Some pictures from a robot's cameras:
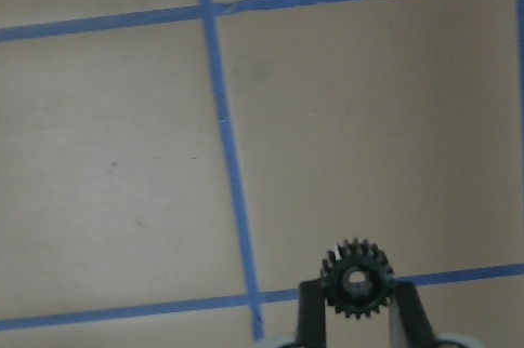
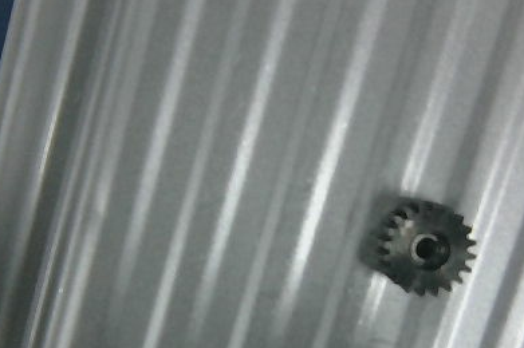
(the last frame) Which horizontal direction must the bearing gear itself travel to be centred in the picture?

left

